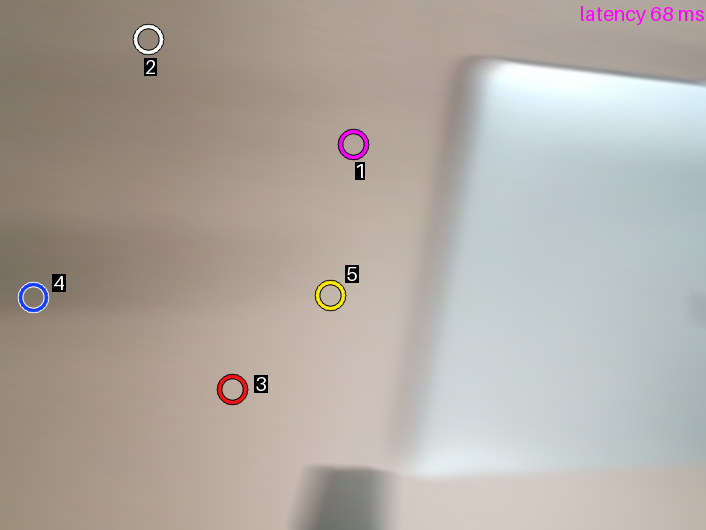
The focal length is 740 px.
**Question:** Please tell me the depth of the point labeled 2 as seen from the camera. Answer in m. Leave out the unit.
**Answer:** 0.275

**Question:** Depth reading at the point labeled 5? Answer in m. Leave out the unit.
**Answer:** 0.336

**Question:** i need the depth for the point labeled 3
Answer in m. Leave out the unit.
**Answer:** 0.348

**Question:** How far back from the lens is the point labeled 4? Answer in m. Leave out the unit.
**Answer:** 0.311

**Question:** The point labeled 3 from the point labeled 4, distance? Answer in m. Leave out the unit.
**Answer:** 0.094

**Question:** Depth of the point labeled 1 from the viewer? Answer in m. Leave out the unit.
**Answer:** 0.307

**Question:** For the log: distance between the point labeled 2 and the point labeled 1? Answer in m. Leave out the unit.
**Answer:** 0.089

